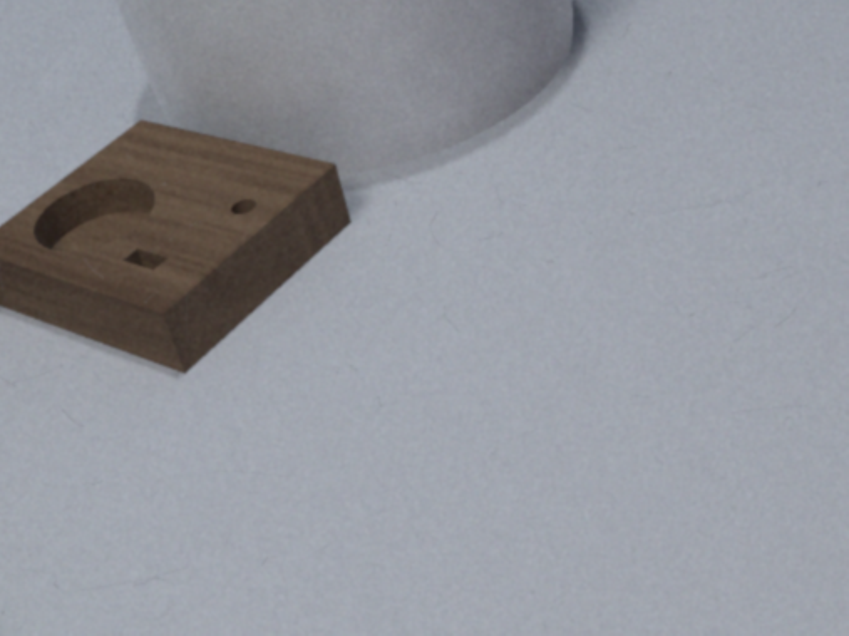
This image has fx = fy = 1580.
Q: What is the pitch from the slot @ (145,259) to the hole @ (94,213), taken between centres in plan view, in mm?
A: roughly 31 mm
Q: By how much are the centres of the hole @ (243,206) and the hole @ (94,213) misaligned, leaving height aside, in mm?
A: roughly 42 mm
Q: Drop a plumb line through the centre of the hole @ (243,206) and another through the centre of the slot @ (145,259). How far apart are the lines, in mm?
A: roughly 28 mm
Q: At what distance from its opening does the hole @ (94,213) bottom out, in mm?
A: roughly 11 mm
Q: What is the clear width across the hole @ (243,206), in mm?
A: roughly 7 mm
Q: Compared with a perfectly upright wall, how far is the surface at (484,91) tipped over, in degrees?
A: roughly 6 deg
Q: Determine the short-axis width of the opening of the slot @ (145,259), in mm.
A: roughly 5 mm
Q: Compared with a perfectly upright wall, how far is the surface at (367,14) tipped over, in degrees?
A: roughly 2 deg
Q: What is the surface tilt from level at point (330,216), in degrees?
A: roughly 90 deg
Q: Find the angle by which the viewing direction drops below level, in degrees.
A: roughly 37 deg
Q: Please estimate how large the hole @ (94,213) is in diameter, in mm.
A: roughly 33 mm
